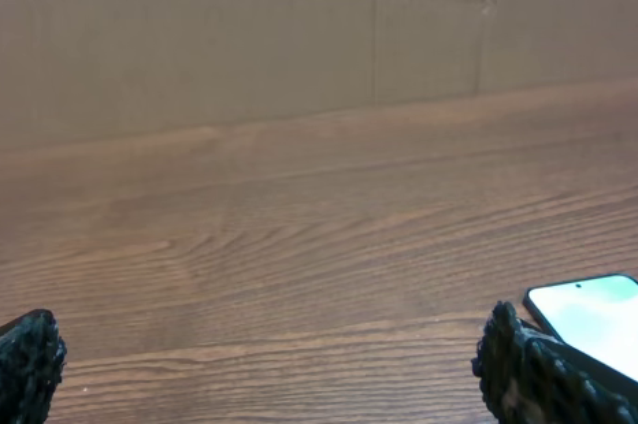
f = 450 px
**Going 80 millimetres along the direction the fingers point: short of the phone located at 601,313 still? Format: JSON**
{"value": true}

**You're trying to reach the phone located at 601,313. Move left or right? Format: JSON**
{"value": "right"}

